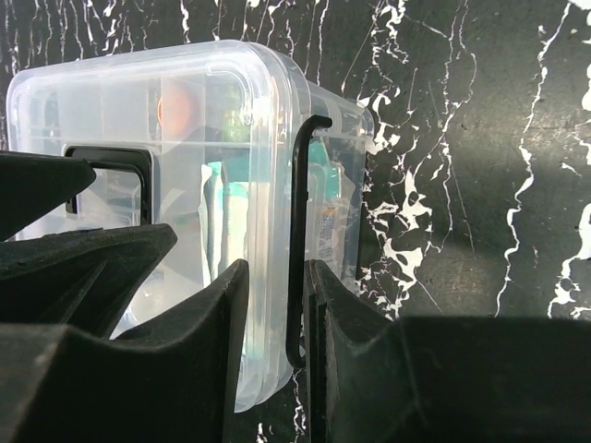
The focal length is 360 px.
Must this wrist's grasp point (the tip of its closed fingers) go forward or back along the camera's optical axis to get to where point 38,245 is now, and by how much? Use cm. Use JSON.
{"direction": "back", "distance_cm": 3.3}

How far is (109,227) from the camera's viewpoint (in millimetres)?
200

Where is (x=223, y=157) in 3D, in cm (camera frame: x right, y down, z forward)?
(-3.1, -2.9, 15.8)

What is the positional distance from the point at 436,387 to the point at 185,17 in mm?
368

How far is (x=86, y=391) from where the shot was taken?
0.034m

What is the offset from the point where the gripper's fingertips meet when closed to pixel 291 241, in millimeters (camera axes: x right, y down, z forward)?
(6, -10, 1)

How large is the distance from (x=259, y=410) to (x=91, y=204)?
24.5 centimetres

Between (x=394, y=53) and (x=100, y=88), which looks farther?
(x=394, y=53)

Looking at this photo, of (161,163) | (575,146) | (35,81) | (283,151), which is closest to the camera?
(283,151)

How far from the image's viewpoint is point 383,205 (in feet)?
0.832

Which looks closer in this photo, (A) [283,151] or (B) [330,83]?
(A) [283,151]

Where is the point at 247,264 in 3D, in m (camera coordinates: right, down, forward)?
(-0.018, 0.015, 0.136)

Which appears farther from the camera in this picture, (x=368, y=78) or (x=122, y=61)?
(x=368, y=78)

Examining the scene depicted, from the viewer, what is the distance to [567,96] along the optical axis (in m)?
0.194

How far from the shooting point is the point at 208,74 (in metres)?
0.155

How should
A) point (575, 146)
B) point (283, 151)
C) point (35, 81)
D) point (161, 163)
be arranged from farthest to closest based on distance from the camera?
point (35, 81) → point (575, 146) → point (161, 163) → point (283, 151)

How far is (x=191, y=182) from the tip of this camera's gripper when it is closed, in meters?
0.057

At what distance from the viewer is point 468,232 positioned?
0.748ft

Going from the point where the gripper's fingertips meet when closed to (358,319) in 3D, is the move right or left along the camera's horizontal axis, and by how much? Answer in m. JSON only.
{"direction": "right", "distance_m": 0.022}

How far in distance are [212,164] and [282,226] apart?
4.3 centimetres

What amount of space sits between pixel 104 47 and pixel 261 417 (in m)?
0.411

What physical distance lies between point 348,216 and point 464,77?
4.30 inches

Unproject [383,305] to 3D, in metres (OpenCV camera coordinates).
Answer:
(0.064, 0.059, 0.264)

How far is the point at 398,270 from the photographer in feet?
0.836

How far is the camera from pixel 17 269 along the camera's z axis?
0.107 m

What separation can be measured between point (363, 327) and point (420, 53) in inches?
8.23

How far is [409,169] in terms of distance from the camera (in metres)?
0.241
